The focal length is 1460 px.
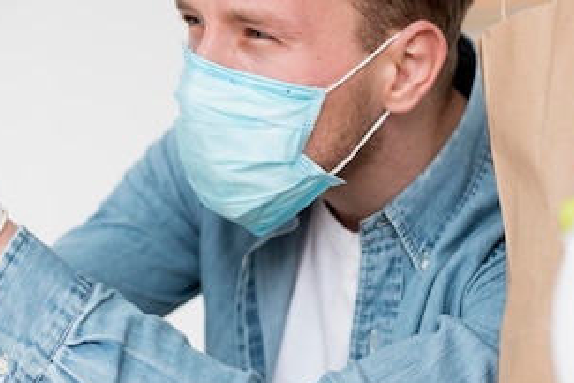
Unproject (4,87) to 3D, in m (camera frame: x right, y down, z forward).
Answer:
(-0.54, -0.20, 2.74)

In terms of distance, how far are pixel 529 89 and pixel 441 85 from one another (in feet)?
1.83

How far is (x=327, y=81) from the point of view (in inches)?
50.6

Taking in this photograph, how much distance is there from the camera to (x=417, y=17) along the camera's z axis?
135cm

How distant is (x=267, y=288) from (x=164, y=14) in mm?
1359

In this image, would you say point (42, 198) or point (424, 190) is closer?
point (424, 190)

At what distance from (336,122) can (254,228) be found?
0.41 ft

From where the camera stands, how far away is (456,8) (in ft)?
4.57

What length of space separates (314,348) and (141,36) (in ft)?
4.58

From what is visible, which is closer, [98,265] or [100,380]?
[100,380]

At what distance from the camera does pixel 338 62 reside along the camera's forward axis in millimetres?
1292

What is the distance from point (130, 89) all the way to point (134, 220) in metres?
1.22

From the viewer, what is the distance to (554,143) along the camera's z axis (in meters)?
0.81

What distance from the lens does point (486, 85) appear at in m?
0.91

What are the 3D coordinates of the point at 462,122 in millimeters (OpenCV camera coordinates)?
(157, -62, 1326)

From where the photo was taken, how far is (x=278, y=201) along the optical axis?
4.28ft

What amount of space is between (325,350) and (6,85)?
1.49 m

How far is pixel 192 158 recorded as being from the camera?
131 centimetres

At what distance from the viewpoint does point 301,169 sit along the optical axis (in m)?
1.29

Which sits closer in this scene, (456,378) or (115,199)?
(456,378)

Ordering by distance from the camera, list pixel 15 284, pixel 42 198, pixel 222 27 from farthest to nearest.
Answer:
pixel 42 198, pixel 222 27, pixel 15 284

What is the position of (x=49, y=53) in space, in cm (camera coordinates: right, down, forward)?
(-45, -26, 274)

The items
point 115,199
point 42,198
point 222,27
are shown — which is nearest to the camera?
point 222,27
